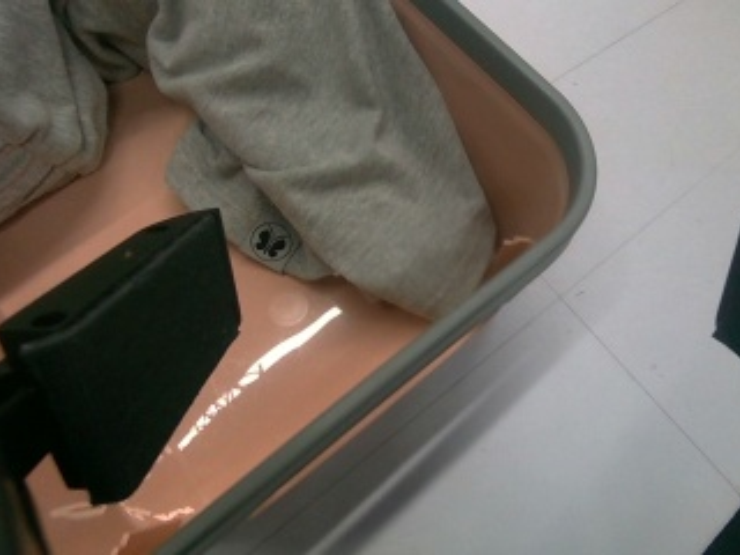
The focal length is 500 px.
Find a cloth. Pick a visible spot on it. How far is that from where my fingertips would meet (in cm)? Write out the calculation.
Where the fingertips would meet: pixel (466, 256), depth ≈ 10.8 cm
Cloth: pixel (320, 153), depth ≈ 18.9 cm
Ahead = object depth − fingertip depth = 18.9 − 10.8 = 8.1 cm
Right of the fingertips ≈ -5.1 cm
Down from the fingertips ≈ -4.2 cm
Straight-line distance = √(ahead² + right² + down²) = √(8.1² + (-5.1)² + (-4.2)²) = 10.5 cm
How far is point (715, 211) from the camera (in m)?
0.247
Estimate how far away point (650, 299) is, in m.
0.225
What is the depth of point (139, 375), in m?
0.066
